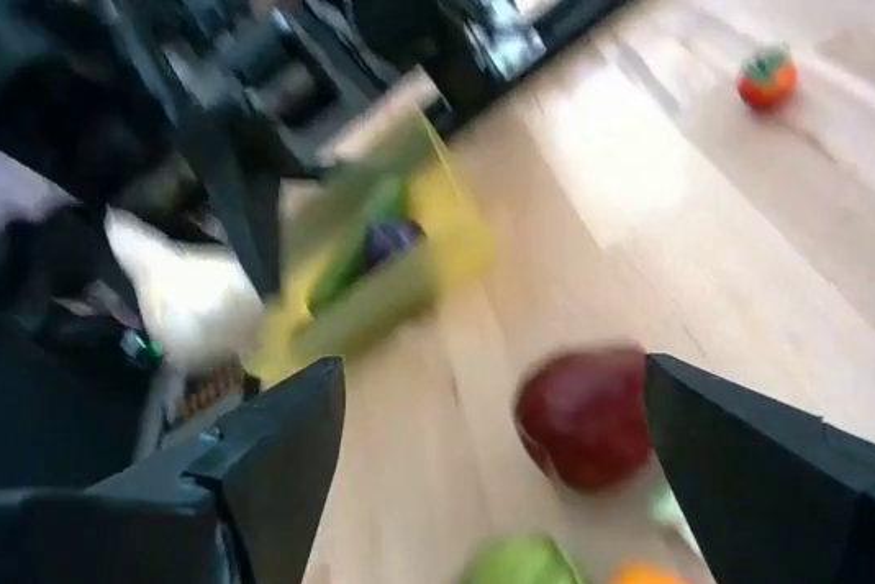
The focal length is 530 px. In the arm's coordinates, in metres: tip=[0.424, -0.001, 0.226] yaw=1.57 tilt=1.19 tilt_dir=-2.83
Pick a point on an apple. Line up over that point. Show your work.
Apple: at (585, 415)
Going straight down, the gripper lands: below the image
Gap right in the image: about -0.032 m
Gap up in the image: about 0.071 m
Image right, in the arm's axes = (cos(yaw), sin(yaw)) = (cos(1.57), sin(1.57)) = (0.001, 1.000)
Image up, in the arm's axes = (-sin(yaw), cos(yaw)) = (-1.000, 0.001)
Move = gap right * image right + gap up * image up = -0.032 * (0.001, 1.000) + 0.071 * (-1.000, 0.001) = (-0.071, -0.032) m
New position = tip + move = (0.424, -0.001) + (-0.071, -0.032) = (0.353, -0.033) m
Length of the move = sqrt((-0.071)^2 + (-0.032)^2) = 0.078 m
Lined up to begin with (within 0.02 m)? 0.078 >= 0.02, so no
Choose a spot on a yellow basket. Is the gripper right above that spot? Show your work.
Yellow basket: at (389, 261)
Going straight down, the gripper lands: below the image
Gap right in the image: about -0.186 m
Gap up in the image: about 0.281 m
Image right, in the arm's axes = (cos(yaw), sin(yaw)) = (cos(1.57), sin(1.57)) = (0.001, 1.000)
Image up, in the arm's axes = (-sin(yaw), cos(yaw)) = (-1.000, 0.001)
Move = gap right * image right + gap up * image up = -0.186 * (0.001, 1.000) + 0.281 * (-1.000, 0.001) = (-0.281, -0.186) m
New position = tip + move = (0.424, -0.001) + (-0.281, -0.186) = (0.143, -0.187) m
Length of the move = sqrt((-0.281)^2 + (-0.186)^2) = 0.337 m
Lined up (within 0.02 m)? 0.337 >= 0.02, so no
